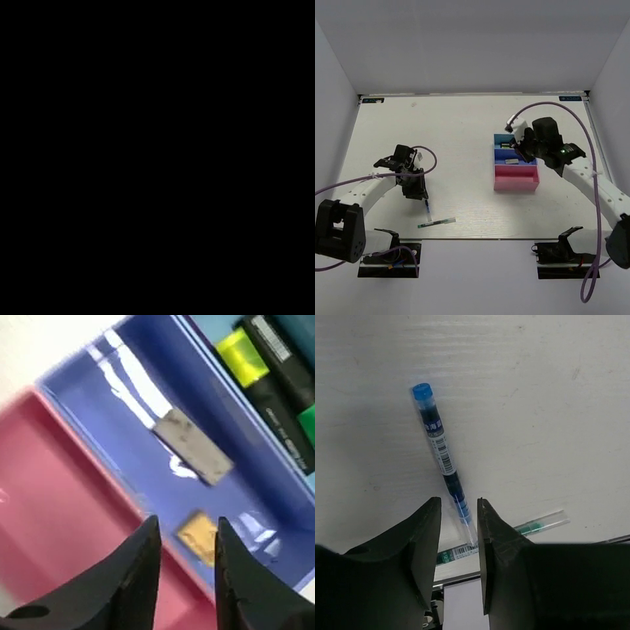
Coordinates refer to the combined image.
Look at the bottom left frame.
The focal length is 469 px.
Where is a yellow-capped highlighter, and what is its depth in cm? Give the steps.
Position in the image: (244, 357)
Edge pixels: (228, 336), (312, 470)
Apparent span = sqrt((312 - 228)^2 + (470 - 336)^2) = 158 px
Physical span ≈ 10.3 cm
Distance = focal length * physical span / apparent span = 469 * 10.3 / 158 = 30.6 cm
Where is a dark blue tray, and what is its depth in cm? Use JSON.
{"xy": [123, 380], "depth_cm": 29.2}
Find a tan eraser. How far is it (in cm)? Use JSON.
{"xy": [196, 537], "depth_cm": 29.7}
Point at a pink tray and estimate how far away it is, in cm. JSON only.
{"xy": [16, 505], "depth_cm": 28.1}
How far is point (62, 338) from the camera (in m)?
0.286
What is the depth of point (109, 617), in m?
0.082
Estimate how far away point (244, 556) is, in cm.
11.0
